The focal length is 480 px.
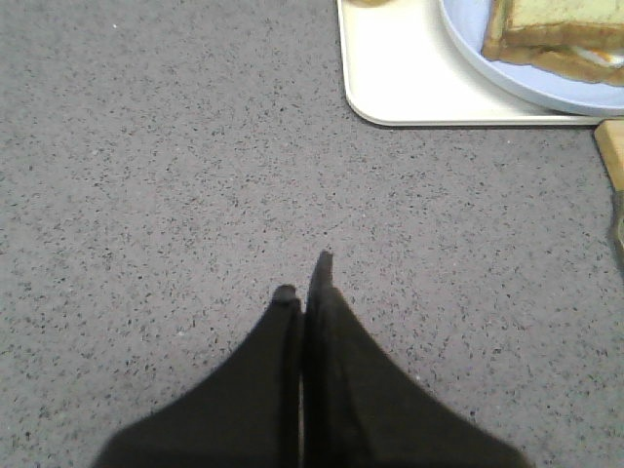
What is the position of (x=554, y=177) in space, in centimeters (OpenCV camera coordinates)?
(17.9, -2.6, 35.6)

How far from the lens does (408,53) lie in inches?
16.27

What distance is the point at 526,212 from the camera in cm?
34.1

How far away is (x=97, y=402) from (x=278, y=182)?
175 millimetres

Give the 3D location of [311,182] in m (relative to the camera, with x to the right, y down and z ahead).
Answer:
(-0.001, -0.021, 0.344)

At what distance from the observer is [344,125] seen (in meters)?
0.372

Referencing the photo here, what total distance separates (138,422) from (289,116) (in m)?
0.330

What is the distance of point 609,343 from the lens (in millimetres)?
296

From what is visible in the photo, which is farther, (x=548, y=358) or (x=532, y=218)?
(x=532, y=218)

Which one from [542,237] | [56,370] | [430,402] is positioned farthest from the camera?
[542,237]

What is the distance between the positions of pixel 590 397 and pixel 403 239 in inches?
5.54

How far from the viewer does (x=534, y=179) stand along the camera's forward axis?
1.165 feet

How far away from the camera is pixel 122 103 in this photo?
14.72 inches

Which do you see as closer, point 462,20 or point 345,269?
point 345,269

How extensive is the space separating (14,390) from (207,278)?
0.392 feet

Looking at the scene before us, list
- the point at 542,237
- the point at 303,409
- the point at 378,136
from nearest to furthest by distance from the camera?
the point at 303,409 < the point at 542,237 < the point at 378,136

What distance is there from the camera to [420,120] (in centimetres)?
36.2

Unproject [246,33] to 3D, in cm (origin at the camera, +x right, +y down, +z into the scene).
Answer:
(-5.8, -15.6, 42.0)

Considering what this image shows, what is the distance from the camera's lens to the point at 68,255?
1.011 feet

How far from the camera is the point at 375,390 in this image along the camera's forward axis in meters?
0.074

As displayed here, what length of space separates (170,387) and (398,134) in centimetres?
23.8

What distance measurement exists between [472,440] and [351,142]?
313mm

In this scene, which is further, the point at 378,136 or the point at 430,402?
the point at 378,136
